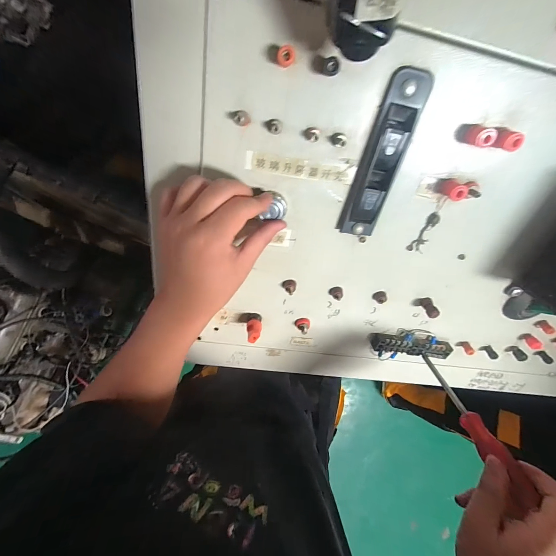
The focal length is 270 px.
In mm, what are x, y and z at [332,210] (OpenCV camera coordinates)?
(56, -68, 275)

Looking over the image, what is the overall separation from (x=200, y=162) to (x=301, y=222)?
11.3 centimetres

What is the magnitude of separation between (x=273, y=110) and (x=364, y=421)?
155.3cm

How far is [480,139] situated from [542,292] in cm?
21.1

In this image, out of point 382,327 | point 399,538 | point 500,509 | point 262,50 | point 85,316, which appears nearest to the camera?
point 262,50

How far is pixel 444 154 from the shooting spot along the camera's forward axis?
0.249 meters

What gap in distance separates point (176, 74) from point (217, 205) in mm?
104

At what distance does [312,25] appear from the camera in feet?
0.629

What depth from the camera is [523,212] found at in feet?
0.947

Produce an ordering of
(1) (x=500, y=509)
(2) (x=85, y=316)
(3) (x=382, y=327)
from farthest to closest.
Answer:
(2) (x=85, y=316) → (3) (x=382, y=327) → (1) (x=500, y=509)

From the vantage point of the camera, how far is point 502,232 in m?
0.303

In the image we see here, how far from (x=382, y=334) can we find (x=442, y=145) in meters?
0.245

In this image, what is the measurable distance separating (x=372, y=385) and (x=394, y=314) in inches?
49.27

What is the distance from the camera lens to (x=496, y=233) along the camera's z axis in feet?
1.000

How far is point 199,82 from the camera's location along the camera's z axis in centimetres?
21.3

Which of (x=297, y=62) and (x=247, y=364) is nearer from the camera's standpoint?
(x=297, y=62)

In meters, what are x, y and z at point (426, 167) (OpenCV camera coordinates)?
(0.140, -0.104, 0.254)

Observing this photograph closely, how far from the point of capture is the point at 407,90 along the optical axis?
0.717 ft

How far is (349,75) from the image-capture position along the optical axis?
21.1 cm

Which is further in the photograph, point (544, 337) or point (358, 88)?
point (544, 337)

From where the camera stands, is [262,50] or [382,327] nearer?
[262,50]

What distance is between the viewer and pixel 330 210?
0.904ft

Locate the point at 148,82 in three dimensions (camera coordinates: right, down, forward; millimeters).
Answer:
(-101, -153, 212)
